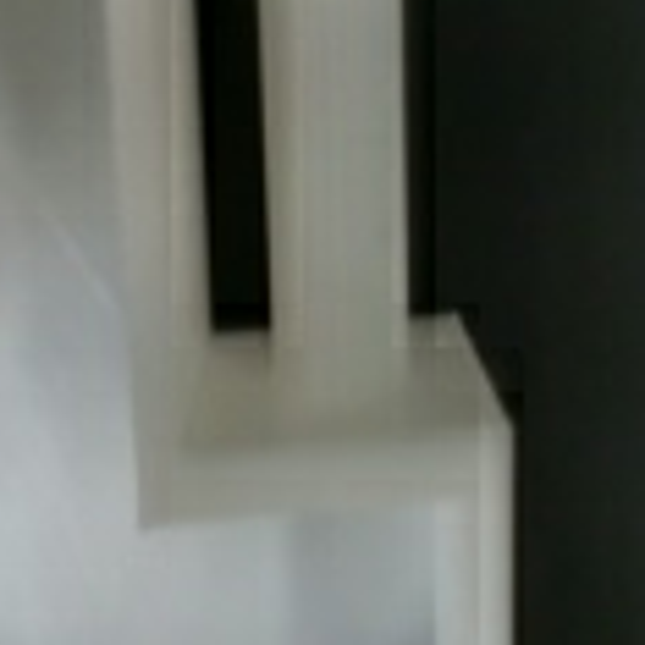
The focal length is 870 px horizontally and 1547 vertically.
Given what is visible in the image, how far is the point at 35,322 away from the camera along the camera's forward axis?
10.3cm

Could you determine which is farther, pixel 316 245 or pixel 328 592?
pixel 328 592

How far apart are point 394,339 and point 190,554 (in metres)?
0.033

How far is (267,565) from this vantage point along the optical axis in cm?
10.7

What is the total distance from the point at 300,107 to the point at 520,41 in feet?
0.101

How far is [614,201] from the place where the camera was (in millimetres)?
105

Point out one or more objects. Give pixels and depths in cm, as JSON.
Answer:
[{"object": "narrow white post", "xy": [328, 96], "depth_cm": 8.6}]

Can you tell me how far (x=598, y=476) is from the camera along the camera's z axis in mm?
109

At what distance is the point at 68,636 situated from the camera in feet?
0.351

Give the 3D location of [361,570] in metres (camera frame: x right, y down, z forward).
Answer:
(0.005, 0.017, 0.107)

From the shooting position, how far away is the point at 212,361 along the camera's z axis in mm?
94

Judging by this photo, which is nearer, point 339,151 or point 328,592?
point 339,151

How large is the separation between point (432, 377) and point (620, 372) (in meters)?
0.031

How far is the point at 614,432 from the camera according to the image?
0.108 m

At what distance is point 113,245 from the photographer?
0.334ft

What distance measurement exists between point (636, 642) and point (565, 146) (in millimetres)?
38

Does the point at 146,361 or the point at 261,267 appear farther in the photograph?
the point at 261,267

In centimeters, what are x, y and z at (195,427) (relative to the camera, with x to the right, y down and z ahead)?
(-1.2, 0.5, 8.1)
